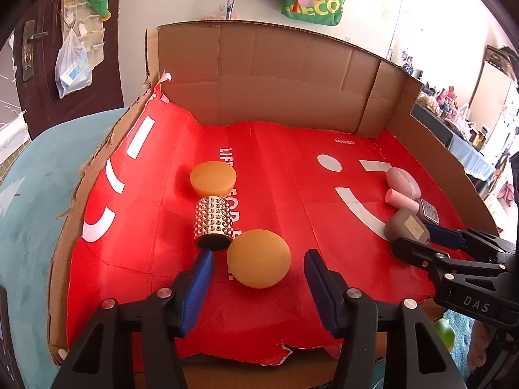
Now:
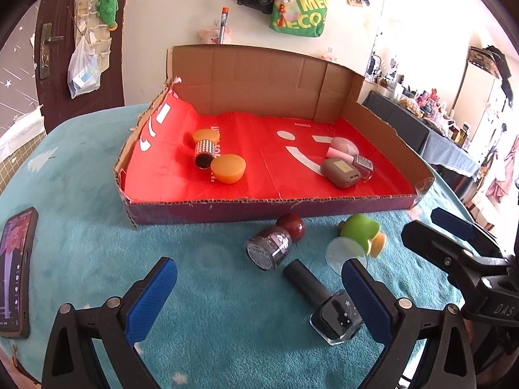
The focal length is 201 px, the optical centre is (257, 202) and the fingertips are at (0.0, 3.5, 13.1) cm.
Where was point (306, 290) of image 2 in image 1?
out of view
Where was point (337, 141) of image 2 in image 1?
[398, 177]
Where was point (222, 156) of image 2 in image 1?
[244, 235]
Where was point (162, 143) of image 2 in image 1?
[137, 204]
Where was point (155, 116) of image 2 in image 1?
[122, 151]
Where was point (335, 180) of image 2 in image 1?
[410, 257]
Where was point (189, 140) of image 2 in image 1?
[185, 184]
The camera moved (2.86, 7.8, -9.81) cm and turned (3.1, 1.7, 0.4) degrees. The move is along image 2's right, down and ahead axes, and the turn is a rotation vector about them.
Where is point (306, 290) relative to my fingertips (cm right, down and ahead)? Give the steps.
Match in image 1: out of view, so can't triangulate
Depth ≈ 13.6 cm
Right of the camera ≈ 3.6 cm
Down from the camera ≈ 6.5 cm
Offset = (right, down, depth) - fingertips = (3.6, 6.5, 13.6) - (0.0, 3.5, 13.1) = (3.6, 3.0, 0.5) cm
Between the fingers? no
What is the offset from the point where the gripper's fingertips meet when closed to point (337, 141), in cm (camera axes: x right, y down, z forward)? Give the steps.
Match in image 1: (398, 177)
Lens distortion: too large to triangulate
Depth ≈ 29.7 cm
Right of the camera ≈ 12.9 cm
Down from the camera ≈ -9.8 cm
Offset = (right, down, depth) - fingertips = (12.9, -9.8, 29.7) - (0.0, 3.5, 13.1) = (12.9, -13.3, 16.6) cm
Between the fingers? no
